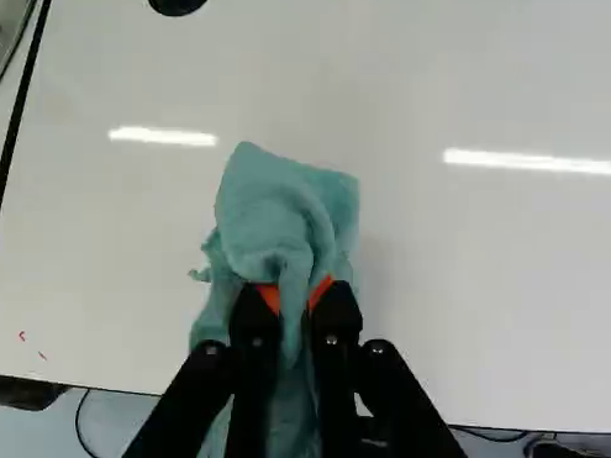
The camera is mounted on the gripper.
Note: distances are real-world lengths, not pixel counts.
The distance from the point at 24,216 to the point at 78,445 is 1164 mm.
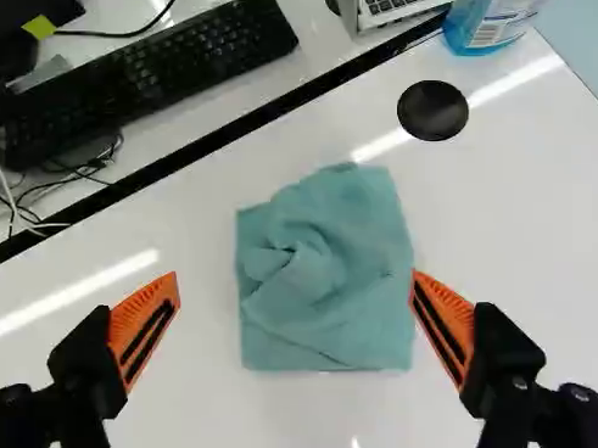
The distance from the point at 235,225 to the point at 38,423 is 286 mm.
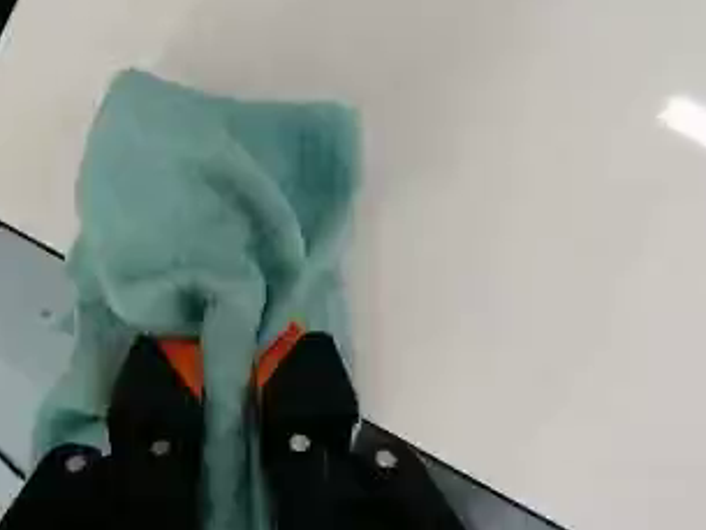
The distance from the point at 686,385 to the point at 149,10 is 304 mm.
